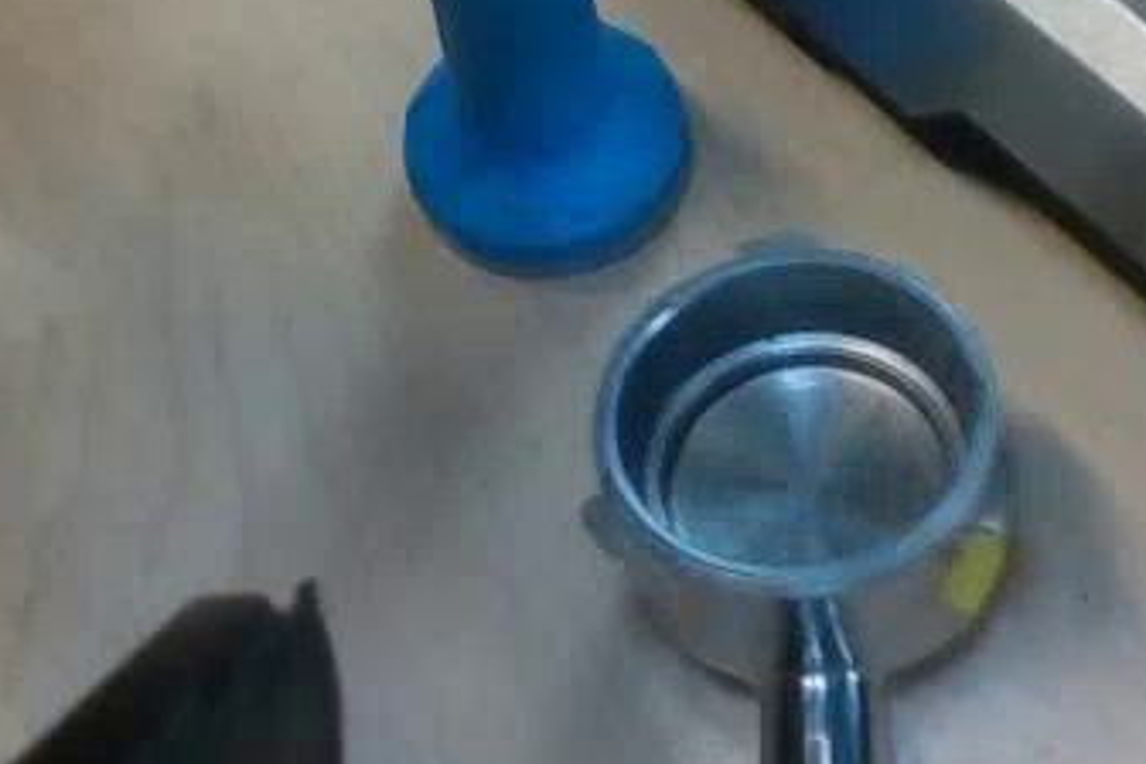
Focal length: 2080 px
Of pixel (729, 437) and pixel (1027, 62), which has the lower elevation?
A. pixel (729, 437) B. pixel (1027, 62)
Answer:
A
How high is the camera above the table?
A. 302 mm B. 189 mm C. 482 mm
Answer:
A
